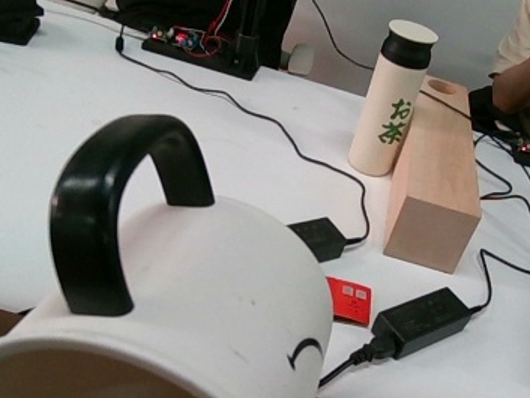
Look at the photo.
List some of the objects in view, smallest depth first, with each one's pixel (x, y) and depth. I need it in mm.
1. black power adapter: [412, 326]; 600 mm
2. red card: [352, 301]; 635 mm
3. black power adapter: [326, 242]; 674 mm
4. wooden block: [433, 215]; 684 mm
5. white bottle: [404, 59]; 756 mm

